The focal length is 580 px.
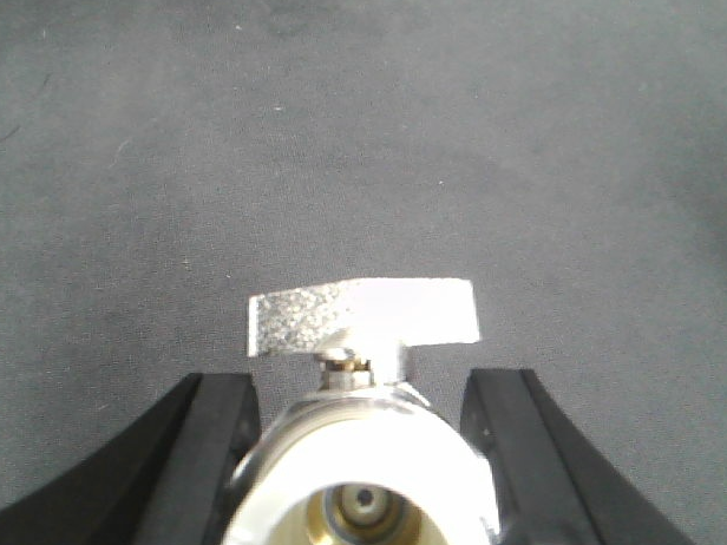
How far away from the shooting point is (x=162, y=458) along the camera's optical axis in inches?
3.47

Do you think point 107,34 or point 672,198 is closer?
point 672,198

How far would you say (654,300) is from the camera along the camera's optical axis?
50.4 cm

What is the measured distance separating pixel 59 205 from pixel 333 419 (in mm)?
503

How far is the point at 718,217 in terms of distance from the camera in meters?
0.545

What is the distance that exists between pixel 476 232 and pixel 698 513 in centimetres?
26.5

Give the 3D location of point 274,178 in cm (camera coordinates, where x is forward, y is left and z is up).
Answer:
(53.6, 8.3, 8.7)

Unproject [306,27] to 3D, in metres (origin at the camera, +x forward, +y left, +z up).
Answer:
(0.626, 0.062, 0.268)

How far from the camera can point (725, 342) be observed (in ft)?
1.606

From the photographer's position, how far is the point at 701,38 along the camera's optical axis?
65.1 centimetres

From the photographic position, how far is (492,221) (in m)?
0.529

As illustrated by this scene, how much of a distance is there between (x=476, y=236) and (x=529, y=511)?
0.455 metres

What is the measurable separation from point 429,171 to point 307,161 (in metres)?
0.116

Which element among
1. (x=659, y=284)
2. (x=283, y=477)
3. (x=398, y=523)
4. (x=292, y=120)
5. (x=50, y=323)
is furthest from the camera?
(x=292, y=120)

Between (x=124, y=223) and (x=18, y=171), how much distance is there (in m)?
0.118

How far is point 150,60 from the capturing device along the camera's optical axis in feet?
1.946

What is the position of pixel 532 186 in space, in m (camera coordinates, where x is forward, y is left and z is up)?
(0.549, -0.159, 0.080)

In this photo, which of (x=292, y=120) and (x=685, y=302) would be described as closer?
(x=685, y=302)

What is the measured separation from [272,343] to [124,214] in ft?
1.468

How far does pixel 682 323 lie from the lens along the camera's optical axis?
0.495m

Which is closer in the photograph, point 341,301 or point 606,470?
point 606,470

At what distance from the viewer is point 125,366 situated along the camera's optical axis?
1.485 feet

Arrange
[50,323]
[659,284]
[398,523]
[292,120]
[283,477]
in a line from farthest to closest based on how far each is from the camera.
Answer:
[292,120] → [659,284] → [50,323] → [398,523] → [283,477]
